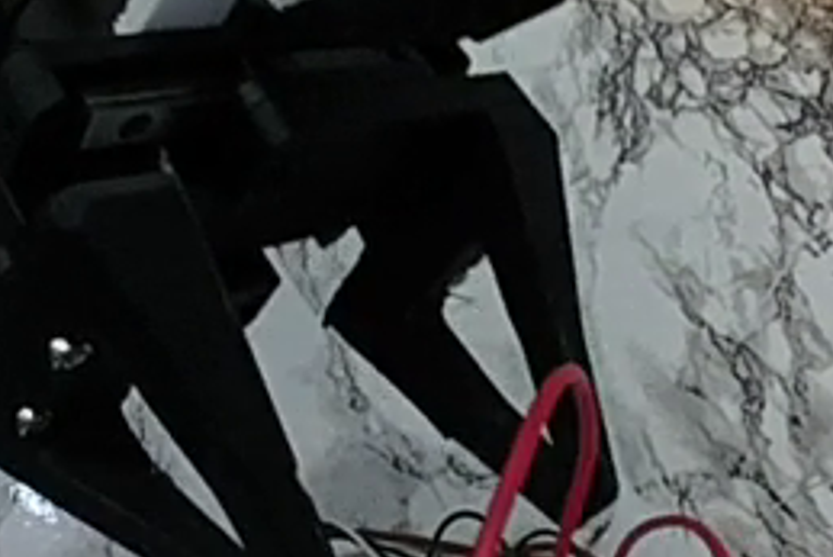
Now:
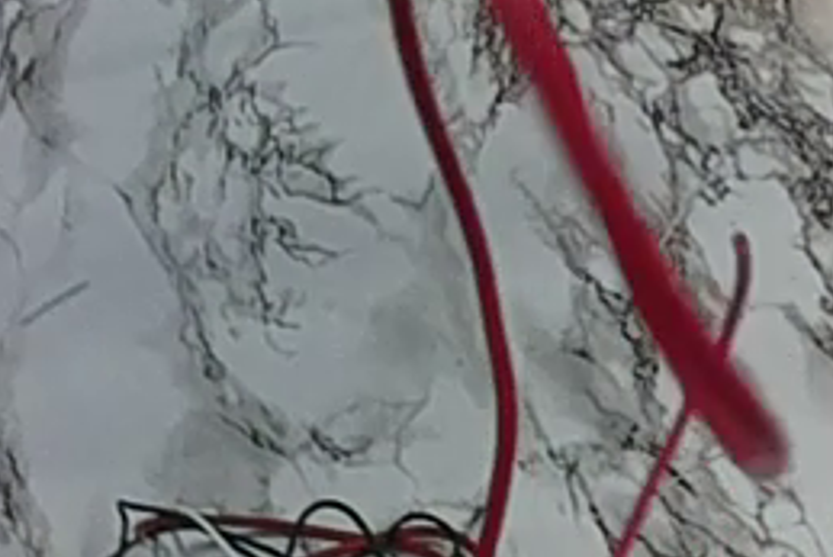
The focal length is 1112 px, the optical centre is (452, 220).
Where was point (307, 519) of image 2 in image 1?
[442, 534]
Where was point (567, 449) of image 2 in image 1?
[680, 476]
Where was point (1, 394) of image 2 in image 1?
hidden
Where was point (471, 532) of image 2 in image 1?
[591, 549]
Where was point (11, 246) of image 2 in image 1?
hidden
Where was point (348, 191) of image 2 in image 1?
hidden
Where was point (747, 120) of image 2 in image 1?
out of view
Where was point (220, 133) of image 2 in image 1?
hidden
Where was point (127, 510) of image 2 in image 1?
hidden
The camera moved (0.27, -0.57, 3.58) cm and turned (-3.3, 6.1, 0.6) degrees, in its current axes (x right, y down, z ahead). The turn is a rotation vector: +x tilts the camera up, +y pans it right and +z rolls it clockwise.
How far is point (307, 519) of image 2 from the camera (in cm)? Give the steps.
Match in image 1: (442, 534)
Lens distortion: too large to triangulate
Depth ≈ 31.4 cm
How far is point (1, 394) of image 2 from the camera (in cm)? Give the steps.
Match in image 1: hidden, so can't triangulate
Depth ≈ 34.7 cm
